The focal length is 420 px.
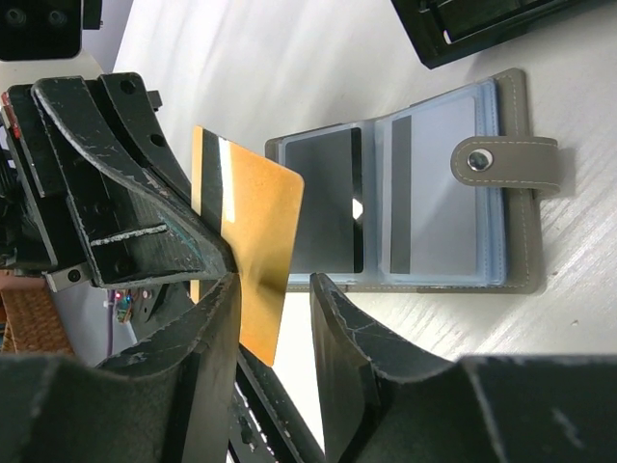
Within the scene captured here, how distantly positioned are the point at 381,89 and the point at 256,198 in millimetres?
150

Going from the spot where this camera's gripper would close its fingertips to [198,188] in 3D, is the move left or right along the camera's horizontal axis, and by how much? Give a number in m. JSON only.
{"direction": "left", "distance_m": 0.031}

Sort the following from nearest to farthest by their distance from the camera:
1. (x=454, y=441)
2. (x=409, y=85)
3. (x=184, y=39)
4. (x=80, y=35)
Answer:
(x=454, y=441) < (x=80, y=35) < (x=409, y=85) < (x=184, y=39)

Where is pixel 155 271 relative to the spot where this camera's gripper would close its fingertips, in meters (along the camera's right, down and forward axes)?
(-0.058, 0.001, 0.039)

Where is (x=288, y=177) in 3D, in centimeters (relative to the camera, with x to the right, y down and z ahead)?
(-0.6, -1.7, 13.2)

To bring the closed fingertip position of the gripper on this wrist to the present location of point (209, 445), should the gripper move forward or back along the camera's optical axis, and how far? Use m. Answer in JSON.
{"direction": "back", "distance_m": 0.066}

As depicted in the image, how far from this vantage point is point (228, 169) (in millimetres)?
146

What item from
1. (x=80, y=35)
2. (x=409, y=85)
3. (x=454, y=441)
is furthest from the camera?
(x=409, y=85)

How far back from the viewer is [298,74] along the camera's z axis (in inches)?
12.24

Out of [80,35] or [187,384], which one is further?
[80,35]

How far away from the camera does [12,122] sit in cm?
17.8

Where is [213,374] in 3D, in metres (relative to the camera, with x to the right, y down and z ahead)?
(-0.020, 0.030, 0.086)

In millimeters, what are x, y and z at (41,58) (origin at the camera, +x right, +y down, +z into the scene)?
(-132, -86, 196)

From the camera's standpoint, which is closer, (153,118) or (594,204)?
(594,204)

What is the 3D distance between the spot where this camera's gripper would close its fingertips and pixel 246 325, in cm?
3.1

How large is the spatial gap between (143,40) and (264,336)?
0.519 meters

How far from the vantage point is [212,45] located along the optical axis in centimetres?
40.4

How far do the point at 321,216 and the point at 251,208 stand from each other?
0.366ft

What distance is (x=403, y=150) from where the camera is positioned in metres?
0.229

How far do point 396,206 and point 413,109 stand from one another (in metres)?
0.053

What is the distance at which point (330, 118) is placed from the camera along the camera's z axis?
284 mm

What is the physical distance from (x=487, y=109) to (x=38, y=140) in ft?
0.678

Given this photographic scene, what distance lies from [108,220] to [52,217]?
0.091 feet

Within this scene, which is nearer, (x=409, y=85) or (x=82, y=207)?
(x=82, y=207)

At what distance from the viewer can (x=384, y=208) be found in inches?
9.26

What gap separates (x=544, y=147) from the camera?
0.576 feet

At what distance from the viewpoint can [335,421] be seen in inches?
3.47
